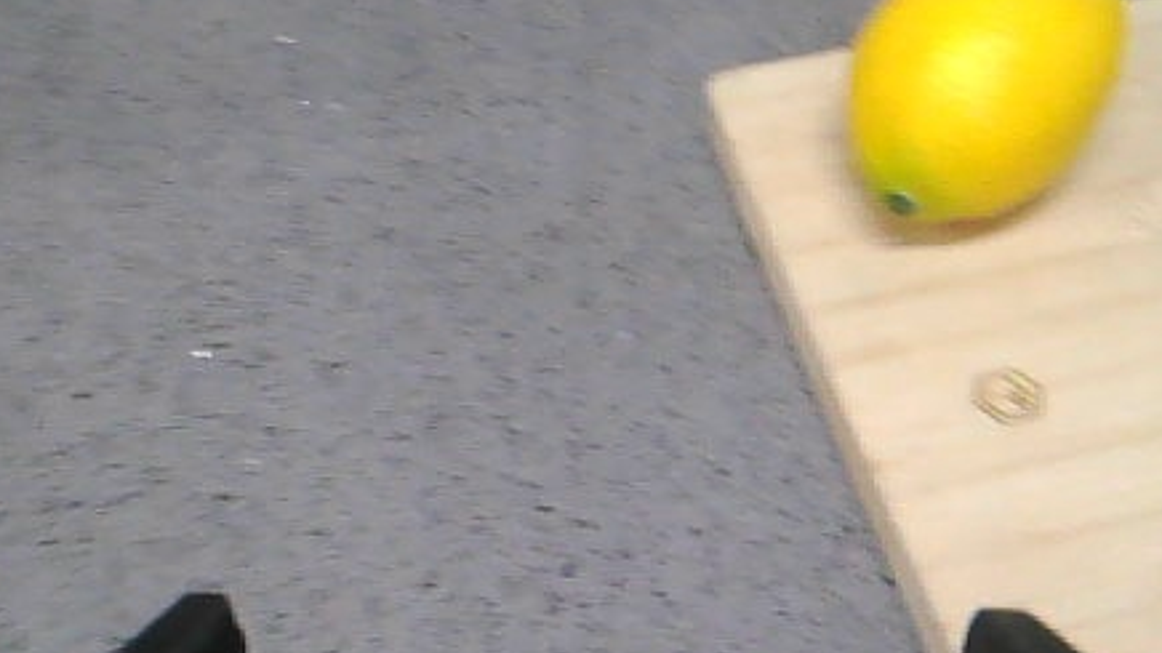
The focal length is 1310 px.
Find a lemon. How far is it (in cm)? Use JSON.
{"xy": [990, 51], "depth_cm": 32.0}
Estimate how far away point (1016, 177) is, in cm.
32.9
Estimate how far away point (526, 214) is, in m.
0.39
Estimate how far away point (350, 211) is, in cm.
38.9
